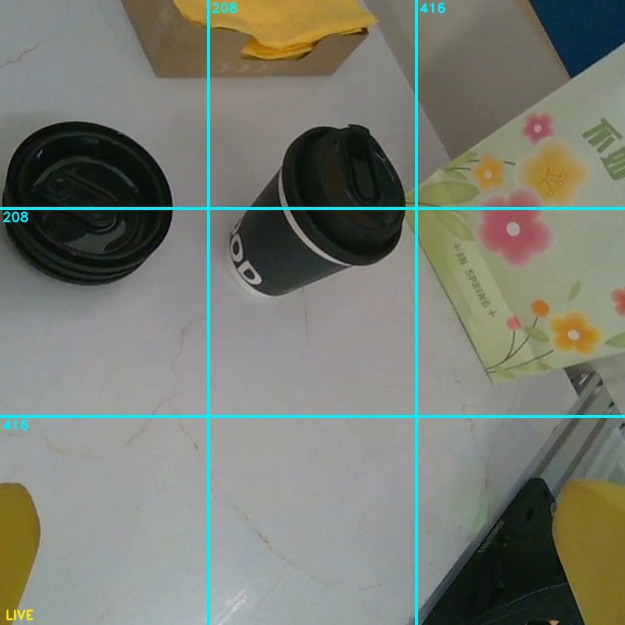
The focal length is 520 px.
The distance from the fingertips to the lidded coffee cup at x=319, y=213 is 0.220 metres.
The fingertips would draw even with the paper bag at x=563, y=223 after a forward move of 0.342 metres.
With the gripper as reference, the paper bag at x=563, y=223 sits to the right.
